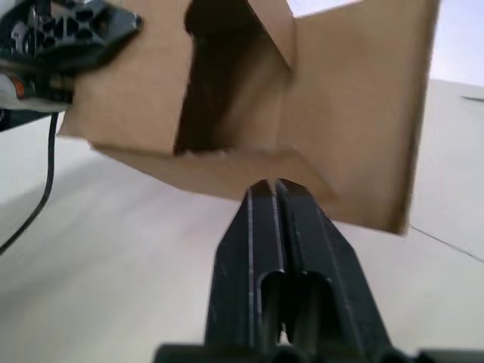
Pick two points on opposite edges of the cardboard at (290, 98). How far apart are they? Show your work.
True size ≈ 14.7 cm
Edge pixels: (97, 70), (421, 117)
Apparent size = √((421 − 97)² + (117 − 70)²) = 327 px
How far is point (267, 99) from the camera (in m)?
0.165
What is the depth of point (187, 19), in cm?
11.6
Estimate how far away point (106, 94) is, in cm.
13.7
